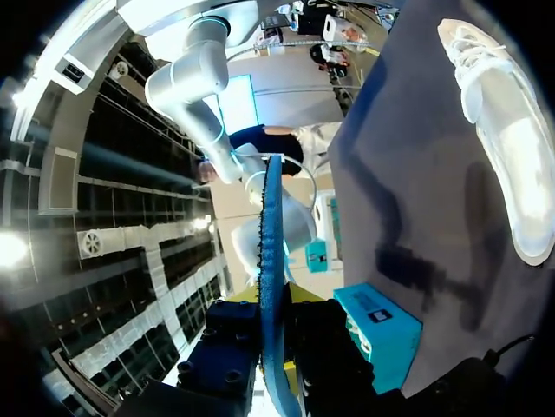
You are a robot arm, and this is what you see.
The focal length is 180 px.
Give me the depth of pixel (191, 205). 678.2 centimeters
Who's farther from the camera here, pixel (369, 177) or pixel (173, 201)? Pixel (173, 201)
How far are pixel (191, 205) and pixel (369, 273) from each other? 724.8 centimeters
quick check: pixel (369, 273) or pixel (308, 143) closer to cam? Pixel (369, 273)
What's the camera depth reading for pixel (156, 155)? 477.7 centimeters
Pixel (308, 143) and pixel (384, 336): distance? 114.6 centimeters
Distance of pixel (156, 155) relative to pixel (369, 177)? 616.4 centimeters
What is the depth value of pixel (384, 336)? 27.3 centimeters
